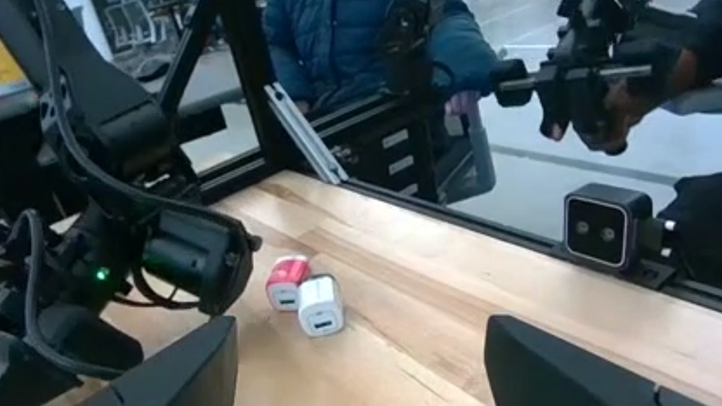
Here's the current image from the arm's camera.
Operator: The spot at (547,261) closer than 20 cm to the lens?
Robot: no
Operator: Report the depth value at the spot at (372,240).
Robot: It's about 49.3 cm away.
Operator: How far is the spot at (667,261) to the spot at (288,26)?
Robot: Close to 125.2 cm.
